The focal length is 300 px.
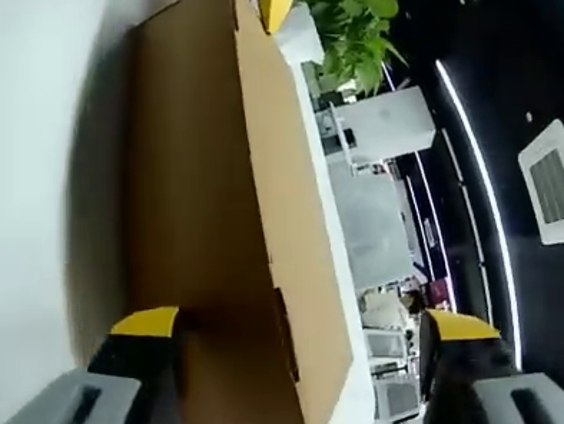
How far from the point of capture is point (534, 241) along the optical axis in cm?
266.1

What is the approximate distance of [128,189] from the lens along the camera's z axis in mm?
164

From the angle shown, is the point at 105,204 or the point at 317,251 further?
the point at 317,251

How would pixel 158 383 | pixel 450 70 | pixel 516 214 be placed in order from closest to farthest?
pixel 158 383
pixel 516 214
pixel 450 70

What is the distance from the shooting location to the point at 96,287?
138 mm

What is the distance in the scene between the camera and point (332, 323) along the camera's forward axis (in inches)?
8.13

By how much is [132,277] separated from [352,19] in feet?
2.25

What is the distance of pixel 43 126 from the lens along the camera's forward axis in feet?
0.39

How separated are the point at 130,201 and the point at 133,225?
1.5 cm

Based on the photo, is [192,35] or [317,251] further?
[317,251]

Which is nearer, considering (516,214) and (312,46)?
(312,46)

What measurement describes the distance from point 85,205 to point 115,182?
0.03m

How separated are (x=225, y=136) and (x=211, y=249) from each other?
5.4 cm

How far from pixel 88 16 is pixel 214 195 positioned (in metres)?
0.17

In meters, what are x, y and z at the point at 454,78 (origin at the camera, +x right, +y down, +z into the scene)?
(2.492, -1.867, 3.475)

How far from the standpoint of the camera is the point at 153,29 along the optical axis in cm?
18.6

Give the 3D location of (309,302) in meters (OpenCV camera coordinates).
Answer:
(0.015, 0.051, 0.162)

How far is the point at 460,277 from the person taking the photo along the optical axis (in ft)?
16.82

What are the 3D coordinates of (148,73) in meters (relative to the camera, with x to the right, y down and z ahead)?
(-0.094, -0.093, 0.176)

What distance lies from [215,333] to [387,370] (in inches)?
110.34

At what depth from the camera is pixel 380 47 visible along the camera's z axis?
25.09 inches

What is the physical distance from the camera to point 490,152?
10.553ft

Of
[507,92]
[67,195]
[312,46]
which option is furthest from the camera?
[507,92]
